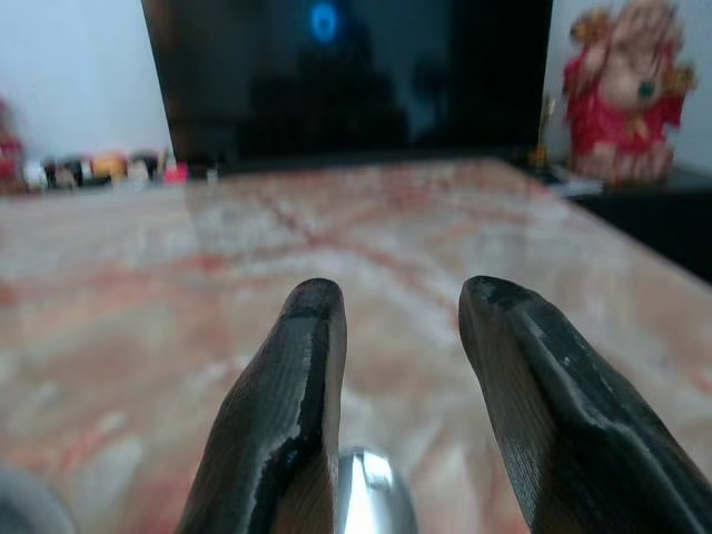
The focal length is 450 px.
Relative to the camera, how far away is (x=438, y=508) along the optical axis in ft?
0.598

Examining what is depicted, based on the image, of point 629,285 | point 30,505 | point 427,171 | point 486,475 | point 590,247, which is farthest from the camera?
point 427,171

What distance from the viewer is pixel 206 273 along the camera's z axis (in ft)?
1.342

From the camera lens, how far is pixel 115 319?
34.3cm

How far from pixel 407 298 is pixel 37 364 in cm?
25.9

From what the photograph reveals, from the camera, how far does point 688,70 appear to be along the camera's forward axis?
112.3 cm

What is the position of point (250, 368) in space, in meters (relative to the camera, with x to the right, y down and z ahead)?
(-0.016, 0.017, 0.069)

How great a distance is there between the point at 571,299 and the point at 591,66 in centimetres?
105.8

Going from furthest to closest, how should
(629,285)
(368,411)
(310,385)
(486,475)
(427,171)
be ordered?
(427,171) > (629,285) > (368,411) > (486,475) > (310,385)

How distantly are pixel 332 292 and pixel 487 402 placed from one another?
0.040 m

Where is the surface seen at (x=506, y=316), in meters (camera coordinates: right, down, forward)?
(0.026, 0.009, 0.078)

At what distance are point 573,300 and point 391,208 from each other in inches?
10.67

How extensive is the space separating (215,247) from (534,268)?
0.311 meters

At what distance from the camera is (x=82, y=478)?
0.681 ft

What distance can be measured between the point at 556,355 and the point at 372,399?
18.9cm

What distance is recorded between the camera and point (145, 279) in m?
0.407

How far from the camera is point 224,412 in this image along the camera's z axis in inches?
2.54

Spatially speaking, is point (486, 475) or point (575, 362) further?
point (486, 475)

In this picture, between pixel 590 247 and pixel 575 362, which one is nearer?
pixel 575 362

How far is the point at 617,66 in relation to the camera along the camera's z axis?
1134 millimetres

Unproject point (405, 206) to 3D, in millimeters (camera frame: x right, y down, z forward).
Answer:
(62, -70, 557)

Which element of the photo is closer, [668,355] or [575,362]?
[575,362]

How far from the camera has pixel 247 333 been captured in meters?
0.313
